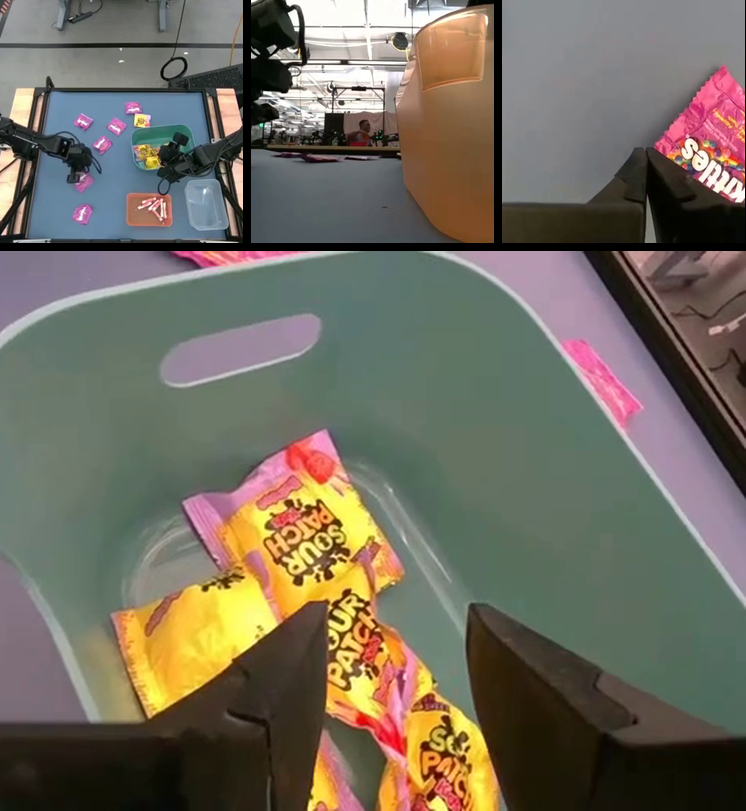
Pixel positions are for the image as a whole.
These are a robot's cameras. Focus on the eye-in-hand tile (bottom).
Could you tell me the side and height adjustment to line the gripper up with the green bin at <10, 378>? left 9.4 centimeters, up 4.8 centimeters
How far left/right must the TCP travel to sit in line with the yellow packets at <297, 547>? left 3.7 centimeters
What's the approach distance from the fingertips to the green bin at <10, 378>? approx. 2.9 centimeters
